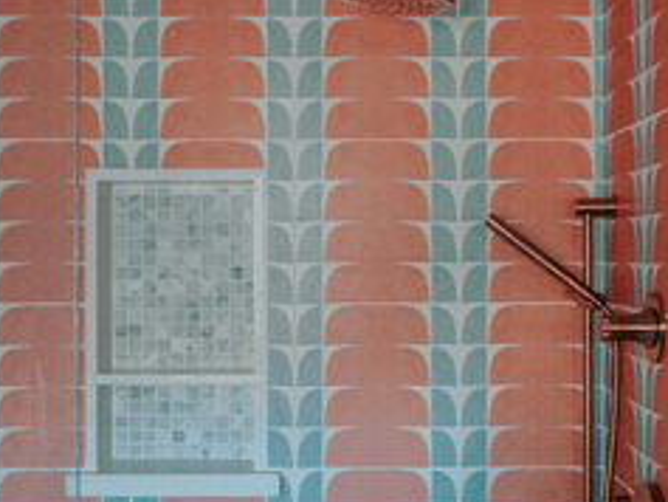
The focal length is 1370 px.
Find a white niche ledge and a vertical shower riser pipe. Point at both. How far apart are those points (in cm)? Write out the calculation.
White niche ledge: at (173, 483), depth ≈ 236.2 cm
Vertical shower riser pipe: at (587, 384), depth ≈ 229.6 cm
Gap in the image plane ≈ 72.5 cm
Depth gap = 236.2 - 229.6 = 6.6 cm
Straight-line distance = √(gap in the image plane² + depth gap²) = √(72.5² + 6.6²) = 72.8 cm
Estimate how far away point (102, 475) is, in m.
2.375
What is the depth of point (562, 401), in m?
2.402
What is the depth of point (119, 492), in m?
2.363
